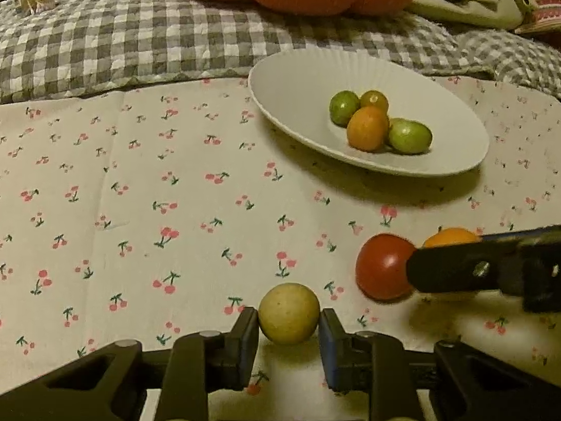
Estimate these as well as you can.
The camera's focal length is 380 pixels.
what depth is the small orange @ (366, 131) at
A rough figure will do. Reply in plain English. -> 0.28 m, roughly.
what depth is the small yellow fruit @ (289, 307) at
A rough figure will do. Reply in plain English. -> 0.14 m, roughly.
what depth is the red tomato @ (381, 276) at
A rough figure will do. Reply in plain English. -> 0.20 m, roughly.
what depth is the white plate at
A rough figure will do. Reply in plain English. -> 0.33 m, roughly.
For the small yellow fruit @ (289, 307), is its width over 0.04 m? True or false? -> false
